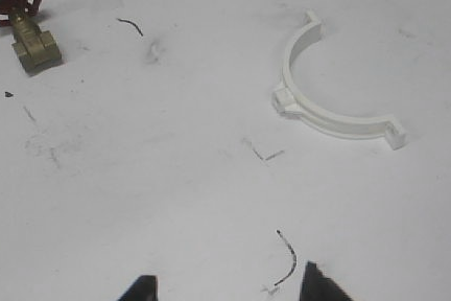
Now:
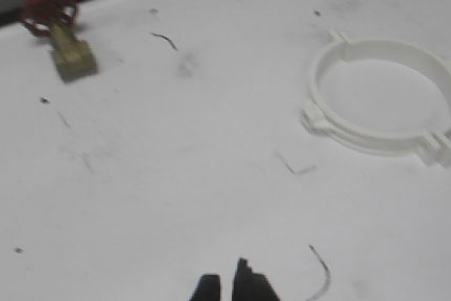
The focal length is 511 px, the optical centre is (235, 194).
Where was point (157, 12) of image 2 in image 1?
out of view
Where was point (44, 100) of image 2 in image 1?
[8, 94]
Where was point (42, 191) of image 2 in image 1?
[10, 188]
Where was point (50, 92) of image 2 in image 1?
[14, 85]
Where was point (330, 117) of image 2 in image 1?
[301, 101]
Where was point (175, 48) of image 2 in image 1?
[142, 34]
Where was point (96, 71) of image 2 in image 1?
[61, 61]
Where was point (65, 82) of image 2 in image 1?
[29, 74]
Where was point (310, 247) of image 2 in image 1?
[278, 232]
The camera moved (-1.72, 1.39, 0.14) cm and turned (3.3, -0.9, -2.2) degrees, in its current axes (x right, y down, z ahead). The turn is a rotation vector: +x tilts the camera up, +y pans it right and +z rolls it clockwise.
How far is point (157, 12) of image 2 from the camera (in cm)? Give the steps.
Same point in image 1: out of view, so can't triangulate
Estimated depth ≈ 51.0 cm
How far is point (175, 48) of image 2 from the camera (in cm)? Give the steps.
Same point in image 1: (142, 34)
Lens distortion: small
Corrected for the turn = (142, 34) rotated by (-3.3, 0.9, 2.2) degrees = (157, 63)
Shift in x = 157 − 175 = -18 px
Pixels from centre = 157 − 235 = -78 px
Depth = (focal length × move right − pixels from centre × move ahead) / shift = (511 × (-1.72) − (-78) × 0.14) / (-18) = (-878.92 − (-10.92)) / (-18) = -868 / (-18) = 48.2 cm
